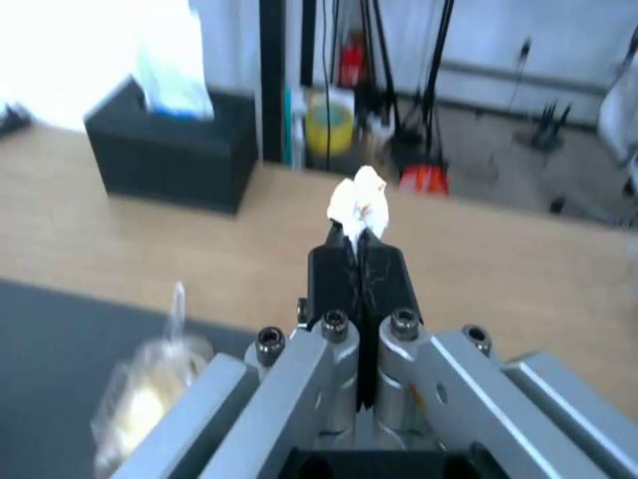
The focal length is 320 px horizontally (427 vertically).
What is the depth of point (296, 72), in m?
1.186
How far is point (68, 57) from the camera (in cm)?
51.1
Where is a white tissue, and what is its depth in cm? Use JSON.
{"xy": [169, 68], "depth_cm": 42.4}
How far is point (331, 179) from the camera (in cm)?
55.6
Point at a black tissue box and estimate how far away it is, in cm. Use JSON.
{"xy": [191, 161], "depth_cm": 42.8}
